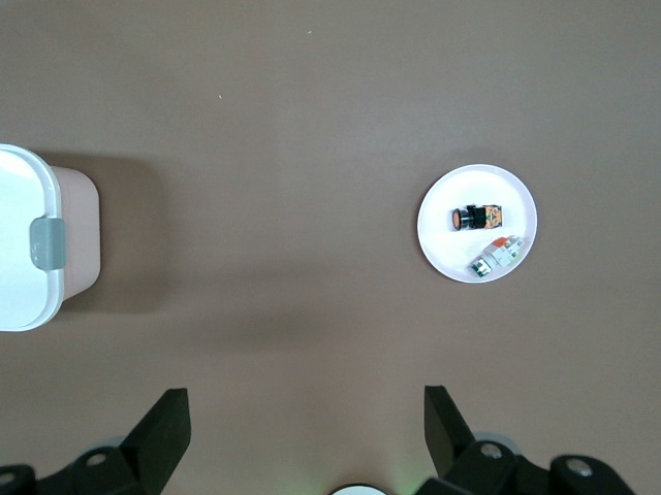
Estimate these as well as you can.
How far is the surface at 339,436 to the surface at 557,107? -> ~64.0 centimeters
Looking at this photo, what's the depth of the surface at 557,107? -> ~60.6 centimeters
how far apart the surface at 27,413 and the surface at 293,164 -> ~63.7 centimeters
How far from the camera would you say the surface at 365,407 is? -> ~67.9 centimeters
What distance separates the surface at 27,413 from the camera? -> ~69.4 centimeters
How long would a straight line from the surface at 463,160 to the surface at 145,380 be? -> ~64.1 centimeters
what depth is the surface at 339,436 at -> ~68.7 centimeters
Estimate the camera's range to the surface at 463,160. -> ~62.1 centimeters
